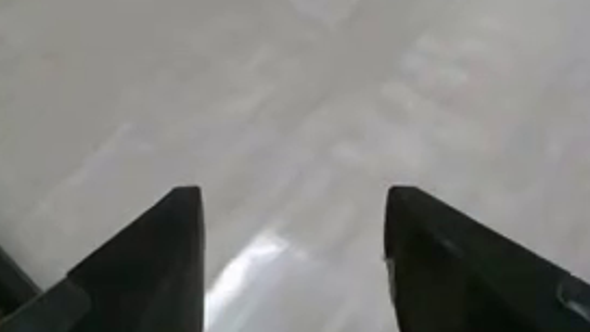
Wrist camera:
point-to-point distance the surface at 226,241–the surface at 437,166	10 cm
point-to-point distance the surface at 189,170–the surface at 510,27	17 cm
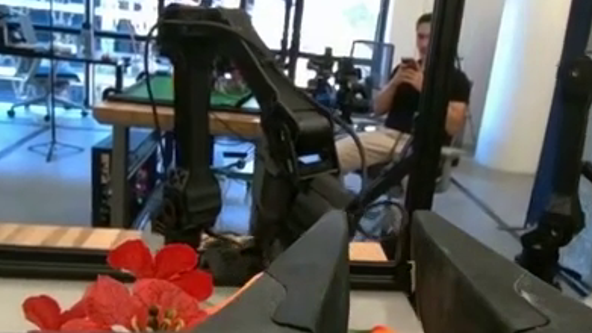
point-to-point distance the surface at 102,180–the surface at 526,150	343 cm
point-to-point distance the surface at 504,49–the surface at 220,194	421 cm
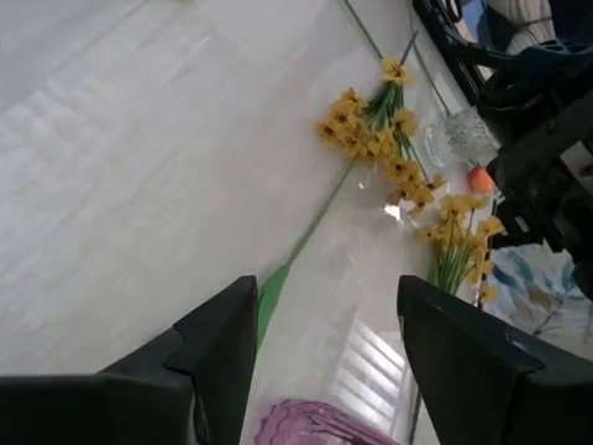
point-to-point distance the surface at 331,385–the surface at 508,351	31 cm
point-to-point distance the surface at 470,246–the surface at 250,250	34 cm
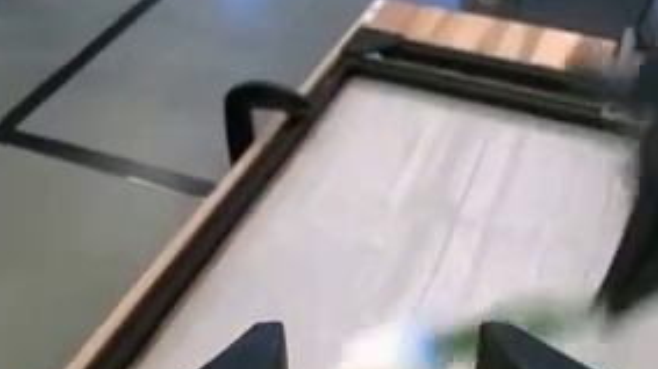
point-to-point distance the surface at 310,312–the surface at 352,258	7 cm
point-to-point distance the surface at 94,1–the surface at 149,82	65 cm
